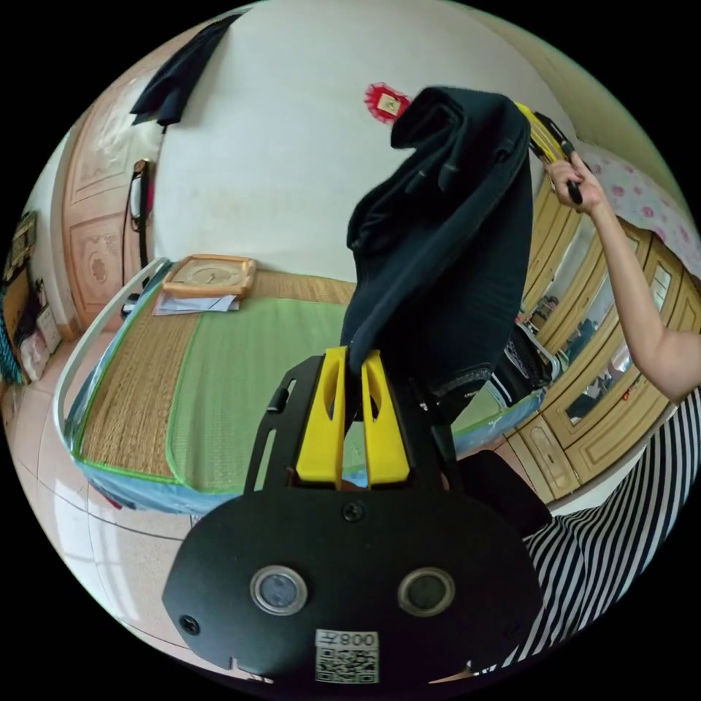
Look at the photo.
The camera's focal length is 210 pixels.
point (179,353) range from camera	47.8 cm
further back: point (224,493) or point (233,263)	Point (233,263)
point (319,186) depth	75.9 cm
